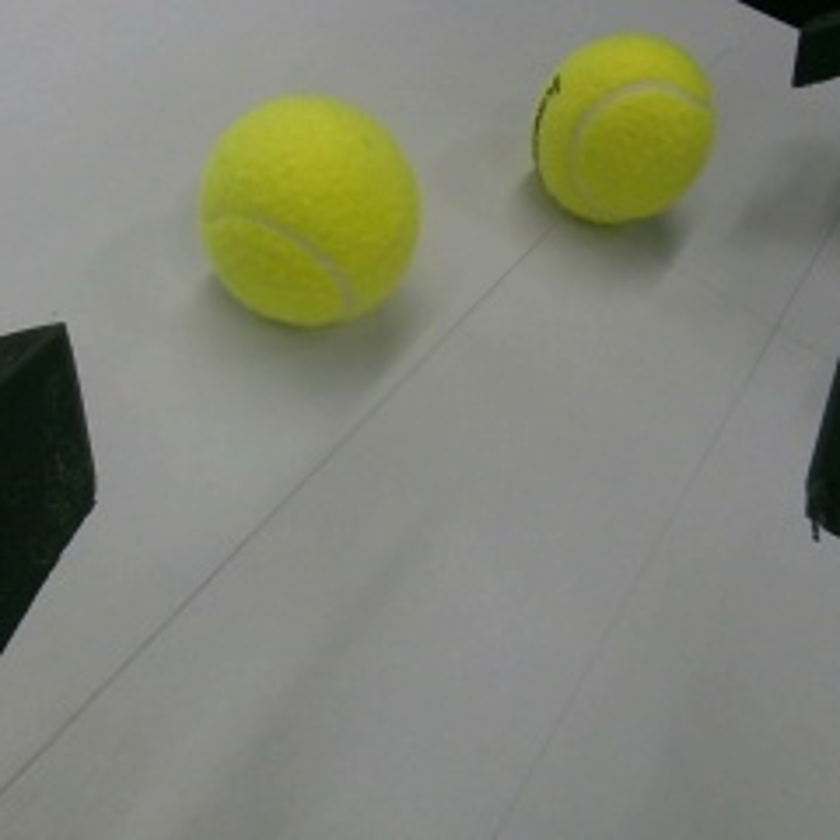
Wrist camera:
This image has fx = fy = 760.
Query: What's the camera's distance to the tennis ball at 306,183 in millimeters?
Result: 199
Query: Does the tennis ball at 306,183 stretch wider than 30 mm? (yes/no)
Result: Yes
